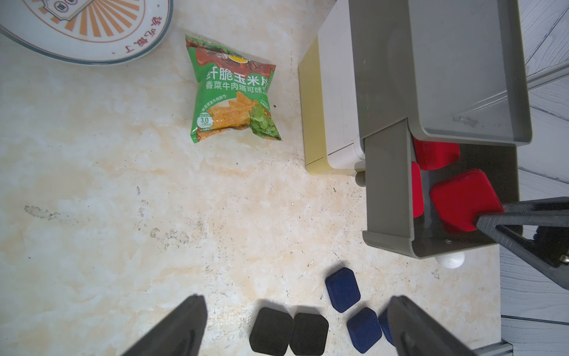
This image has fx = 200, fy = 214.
What's the left/right, up/down, in/out move that gets the jaws onto the green snack packet?
Options: left: 0.076 meters, down: 0.090 meters, forward: 0.239 meters | right: 0.076 meters, down: 0.090 meters, forward: 0.239 meters | left: 0.076 meters, up: 0.090 meters, forward: 0.239 meters | right: 0.076 meters, up: 0.090 meters, forward: 0.239 meters
left: 0.076 meters, up: 0.090 meters, forward: 0.239 meters
